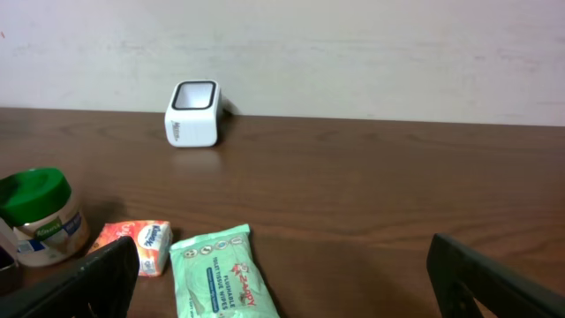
Prompt: Tracing a straight line with your finger from the green-lidded jar near (40, 208) toward the small orange tissue pack near (150, 233), do you move left or right?
Response: Right.

Prompt: Suppose a toy car drives from the small orange tissue pack near (150, 233) straight to the photo's right side. Does it have to cross the middle of the photo?
Response: Yes.

Prompt: Suppose the lens is sharp at the distance of the white barcode scanner near (192, 114). Is the green-lidded jar near (40, 208) blurry from being behind the focus or in front of the focus?
Response: In front of the focus.

Prompt: Picture this frame reflected across its horizontal center line. On which side of the green-lidded jar near (40, 208), left or right, does the white barcode scanner near (192, 114) land?
Response: Right.

Prompt: Which side of the gripper, from the camera's view, would a correct description put the white barcode scanner near (192, 114) on, right or left?
Response: Left.

